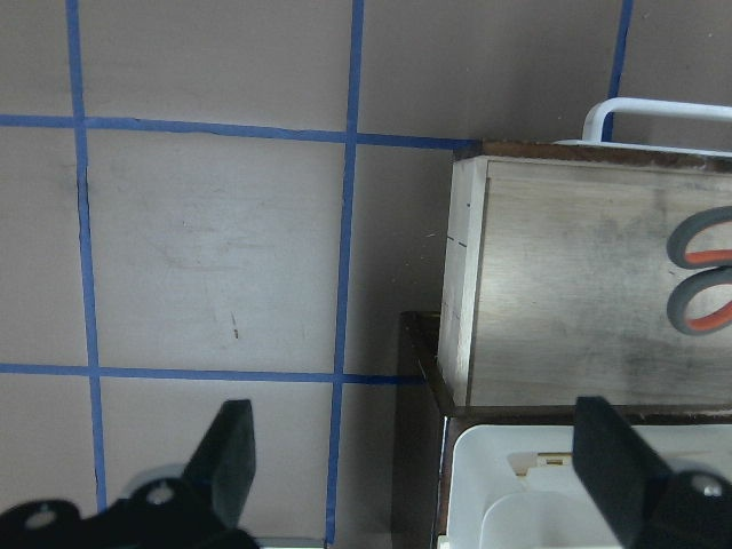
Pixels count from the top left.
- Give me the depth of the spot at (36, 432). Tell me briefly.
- About 531 mm.
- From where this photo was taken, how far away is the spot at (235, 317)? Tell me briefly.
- 517 mm or so.
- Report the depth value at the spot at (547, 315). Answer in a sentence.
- The depth is 404 mm.
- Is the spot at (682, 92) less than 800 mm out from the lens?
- yes
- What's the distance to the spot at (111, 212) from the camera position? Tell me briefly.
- 487 mm.
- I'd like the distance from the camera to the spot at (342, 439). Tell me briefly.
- About 554 mm.
